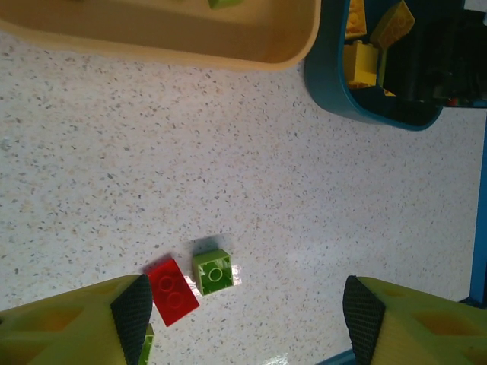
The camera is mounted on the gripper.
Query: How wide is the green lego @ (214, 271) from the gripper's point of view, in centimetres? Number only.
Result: 3.4
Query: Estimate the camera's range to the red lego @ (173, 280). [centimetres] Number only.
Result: 25.7
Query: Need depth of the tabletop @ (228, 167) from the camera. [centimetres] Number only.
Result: 29.0
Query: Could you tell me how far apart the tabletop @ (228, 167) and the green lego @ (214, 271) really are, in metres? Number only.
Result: 0.099
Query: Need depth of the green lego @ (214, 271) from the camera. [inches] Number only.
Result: 10.7
